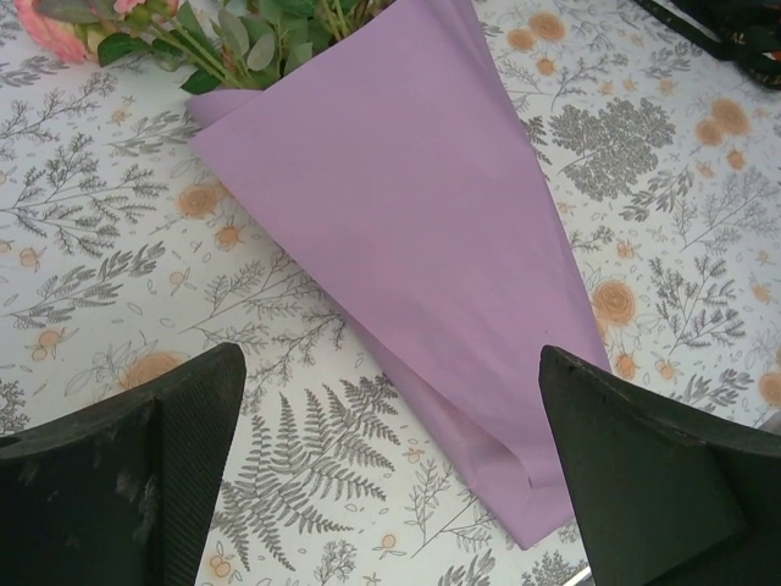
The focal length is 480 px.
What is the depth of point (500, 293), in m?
0.35
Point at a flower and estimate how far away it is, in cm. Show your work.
Location: (730, 116)
Edges: (715, 102), (747, 134)
Apparent span = √((747 - 715)² + (134 - 102)²) = 45 px
Physical span ≈ 4.8 cm
Distance = focal length · physical span / apparent span = 480 · 4.8 / 45 = 51.2 cm
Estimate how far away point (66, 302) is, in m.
0.33
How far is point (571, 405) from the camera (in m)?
0.12
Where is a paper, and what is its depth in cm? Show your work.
Location: (386, 164)
Edges: (322, 54), (552, 529)
Apparent span = √((552 - 322)² + (529 - 54)²) = 528 px
Physical span ≈ 38.9 cm
Distance = focal length · physical span / apparent span = 480 · 38.9 / 528 = 35.4 cm
